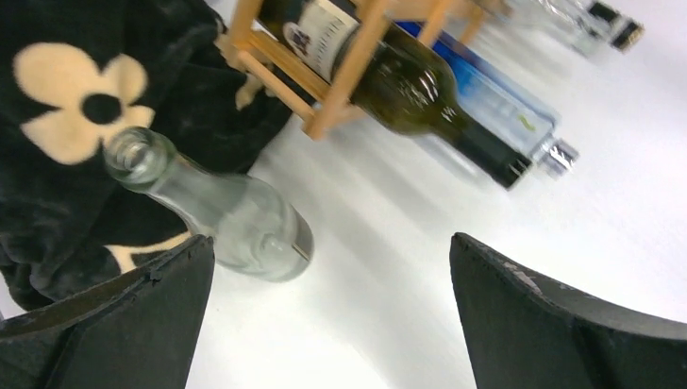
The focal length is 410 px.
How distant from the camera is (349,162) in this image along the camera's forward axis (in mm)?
498

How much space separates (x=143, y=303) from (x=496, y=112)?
423 millimetres

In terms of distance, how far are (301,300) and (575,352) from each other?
406 mm

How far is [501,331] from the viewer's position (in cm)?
10.4

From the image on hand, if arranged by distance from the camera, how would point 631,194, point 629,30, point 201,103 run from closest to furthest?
point 201,103 → point 629,30 → point 631,194

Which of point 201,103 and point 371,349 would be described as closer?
point 201,103

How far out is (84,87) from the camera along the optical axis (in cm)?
26.1

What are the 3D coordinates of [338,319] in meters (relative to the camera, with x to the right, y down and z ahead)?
(-0.006, 0.137, 0.448)

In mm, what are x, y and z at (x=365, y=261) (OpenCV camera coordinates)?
(25, 75, 463)

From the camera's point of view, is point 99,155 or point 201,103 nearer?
point 99,155

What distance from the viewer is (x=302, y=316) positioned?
45.4 cm

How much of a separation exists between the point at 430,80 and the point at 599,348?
28.6cm

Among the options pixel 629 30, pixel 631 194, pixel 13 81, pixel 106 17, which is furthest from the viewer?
pixel 631 194

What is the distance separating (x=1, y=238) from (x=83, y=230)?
3.62 inches

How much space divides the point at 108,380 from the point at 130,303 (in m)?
0.015

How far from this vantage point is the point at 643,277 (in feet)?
1.404

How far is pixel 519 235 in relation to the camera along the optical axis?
452mm

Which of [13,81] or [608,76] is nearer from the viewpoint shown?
[13,81]

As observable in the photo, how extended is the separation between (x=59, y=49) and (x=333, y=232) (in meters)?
0.313

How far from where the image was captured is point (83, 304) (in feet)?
0.276

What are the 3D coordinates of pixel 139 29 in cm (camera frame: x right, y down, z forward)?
(-15.6, -12.5, 30.4)

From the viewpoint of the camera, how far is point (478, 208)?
1.528 feet

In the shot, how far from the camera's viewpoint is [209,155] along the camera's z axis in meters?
0.396
